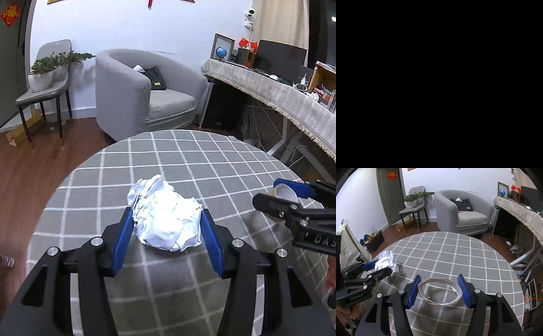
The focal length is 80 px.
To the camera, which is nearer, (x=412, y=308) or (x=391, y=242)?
(x=412, y=308)

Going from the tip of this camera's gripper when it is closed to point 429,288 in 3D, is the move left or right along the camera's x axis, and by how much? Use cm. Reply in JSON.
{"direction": "left", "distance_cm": 2.0}

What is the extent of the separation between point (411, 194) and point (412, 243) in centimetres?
146.6

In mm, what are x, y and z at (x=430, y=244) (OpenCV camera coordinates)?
(-26, -34, 241)

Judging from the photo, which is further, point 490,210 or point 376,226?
point 376,226

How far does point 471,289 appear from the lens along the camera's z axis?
79 mm

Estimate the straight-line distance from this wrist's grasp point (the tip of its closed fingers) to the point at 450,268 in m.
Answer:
0.053

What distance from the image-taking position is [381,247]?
1.186 meters

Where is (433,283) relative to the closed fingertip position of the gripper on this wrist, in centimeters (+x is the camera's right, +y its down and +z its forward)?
(-1.4, 2.2, 2.4)

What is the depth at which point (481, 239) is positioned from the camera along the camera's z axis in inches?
40.97

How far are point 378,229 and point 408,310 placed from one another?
2270 millimetres

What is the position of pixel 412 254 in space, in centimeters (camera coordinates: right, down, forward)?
(-7.7, -0.3, 21.8)

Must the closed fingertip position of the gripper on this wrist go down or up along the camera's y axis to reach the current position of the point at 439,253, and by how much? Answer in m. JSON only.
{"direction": "up", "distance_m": 0.040}

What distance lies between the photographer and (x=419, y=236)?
0.899 ft

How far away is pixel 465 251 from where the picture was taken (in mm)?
206

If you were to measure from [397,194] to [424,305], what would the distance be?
8.926 feet

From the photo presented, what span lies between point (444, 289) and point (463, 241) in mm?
154

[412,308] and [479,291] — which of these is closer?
[479,291]

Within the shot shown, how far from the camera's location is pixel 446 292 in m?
0.138

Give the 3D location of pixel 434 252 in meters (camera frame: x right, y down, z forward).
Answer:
(-0.014, -0.008, 0.215)

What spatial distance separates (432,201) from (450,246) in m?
1.428

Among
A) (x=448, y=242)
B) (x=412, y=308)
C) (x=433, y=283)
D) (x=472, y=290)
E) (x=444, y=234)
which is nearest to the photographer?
(x=472, y=290)

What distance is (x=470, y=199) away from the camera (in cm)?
91.1

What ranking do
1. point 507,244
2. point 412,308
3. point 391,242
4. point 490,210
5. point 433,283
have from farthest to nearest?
point 391,242 → point 507,244 → point 490,210 → point 433,283 → point 412,308

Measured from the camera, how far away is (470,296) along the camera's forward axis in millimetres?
68

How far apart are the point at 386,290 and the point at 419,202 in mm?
1441

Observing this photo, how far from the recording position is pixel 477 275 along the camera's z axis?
155mm
